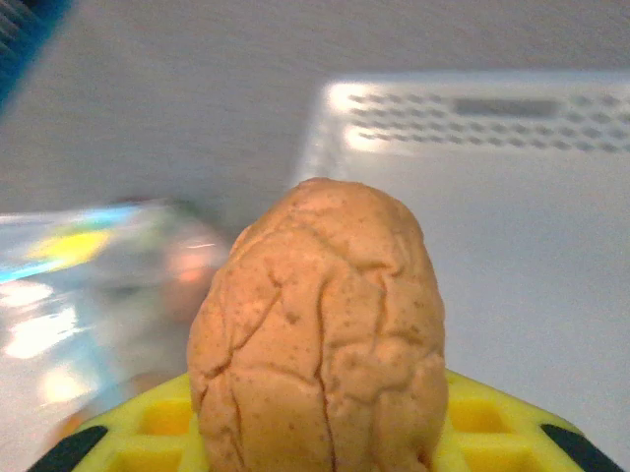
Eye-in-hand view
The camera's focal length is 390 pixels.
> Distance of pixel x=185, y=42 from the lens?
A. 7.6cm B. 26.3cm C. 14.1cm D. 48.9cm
D
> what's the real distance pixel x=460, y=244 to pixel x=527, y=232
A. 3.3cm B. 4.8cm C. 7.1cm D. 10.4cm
B
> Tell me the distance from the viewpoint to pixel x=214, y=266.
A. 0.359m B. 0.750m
A
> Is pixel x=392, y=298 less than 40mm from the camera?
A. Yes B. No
B
